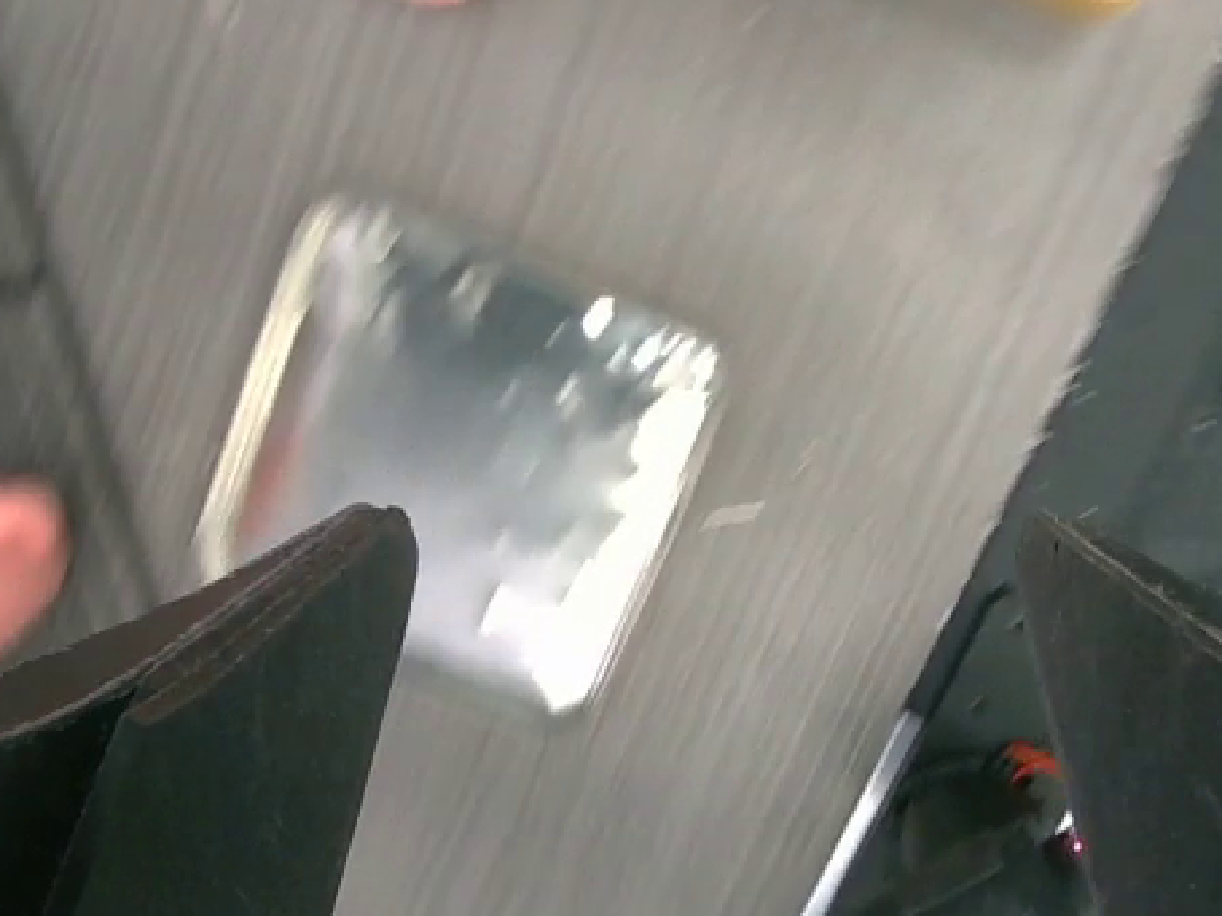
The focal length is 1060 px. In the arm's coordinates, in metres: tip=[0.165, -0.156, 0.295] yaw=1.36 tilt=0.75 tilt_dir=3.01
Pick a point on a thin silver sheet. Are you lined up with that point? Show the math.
Thin silver sheet: at (444, 380)
Going straight down, the gripper lands at: (766, 346)
Gap right in the image ≈ -0.134 m
Gap up in the image ≈ -0.014 m
Image right, in the arm's axes = (cos(yaw), sin(yaw)) = (cos(1.36), sin(1.36)) = (0.209, 0.978)
Image up, in the arm's axes = (-sin(yaw), cos(yaw)) = (-0.978, 0.209)
Move = gap right * image right + gap up * image up = -0.134 * (0.209, 0.978) + (-0.014) * (-0.978, 0.209) = (-0.014, -0.134) m
Goal = tip + move = (0.165, -0.156) + (-0.014, -0.134) = (0.151, -0.290) m
Length of the move = sqrt((-0.014)^2 + (-0.134)^2) = 0.135 m
Lined up (within 0.02 m)? 0.135 >= 0.02, so no
